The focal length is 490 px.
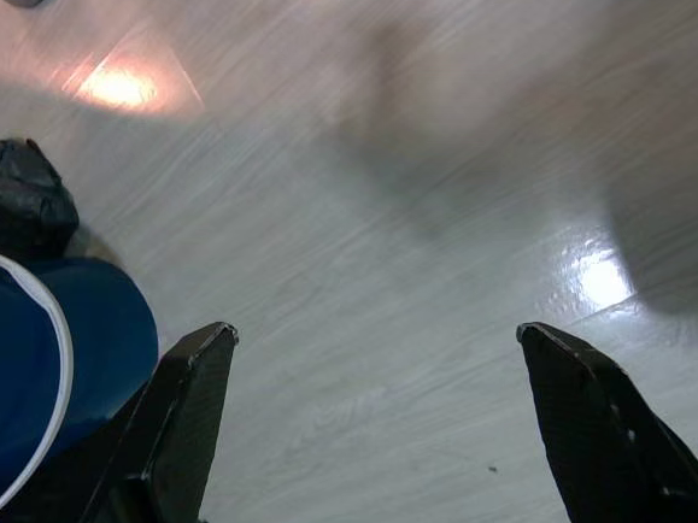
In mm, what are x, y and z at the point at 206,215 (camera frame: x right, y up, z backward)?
(-165, 54, -576)

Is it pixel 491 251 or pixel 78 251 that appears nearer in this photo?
pixel 491 251

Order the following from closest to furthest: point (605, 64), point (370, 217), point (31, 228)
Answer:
point (605, 64) < point (370, 217) < point (31, 228)

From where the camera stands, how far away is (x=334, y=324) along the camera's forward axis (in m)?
0.541

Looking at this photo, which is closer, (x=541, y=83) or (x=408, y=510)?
(x=541, y=83)

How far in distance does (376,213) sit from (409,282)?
0.251ft

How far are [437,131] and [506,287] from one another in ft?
0.526

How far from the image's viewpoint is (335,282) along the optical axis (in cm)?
53.0

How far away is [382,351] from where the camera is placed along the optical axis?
52.7 cm

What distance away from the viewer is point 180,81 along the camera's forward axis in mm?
561

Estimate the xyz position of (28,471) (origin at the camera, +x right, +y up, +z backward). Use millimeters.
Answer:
(-284, -187, -435)

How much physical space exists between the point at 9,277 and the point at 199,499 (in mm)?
540

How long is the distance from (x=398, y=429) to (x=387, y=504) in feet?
0.310

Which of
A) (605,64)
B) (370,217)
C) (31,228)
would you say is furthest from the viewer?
(31,228)

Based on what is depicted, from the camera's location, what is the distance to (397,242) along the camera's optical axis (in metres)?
0.497

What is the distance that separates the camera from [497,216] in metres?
0.458

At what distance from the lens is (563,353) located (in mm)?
96

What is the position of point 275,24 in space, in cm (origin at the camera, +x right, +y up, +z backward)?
(-7.5, 24.3, -50.8)

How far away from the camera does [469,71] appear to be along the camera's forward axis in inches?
17.68

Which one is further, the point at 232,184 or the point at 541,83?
the point at 232,184

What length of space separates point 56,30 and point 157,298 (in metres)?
0.365

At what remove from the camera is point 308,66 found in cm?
50.2

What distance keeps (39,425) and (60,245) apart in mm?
280
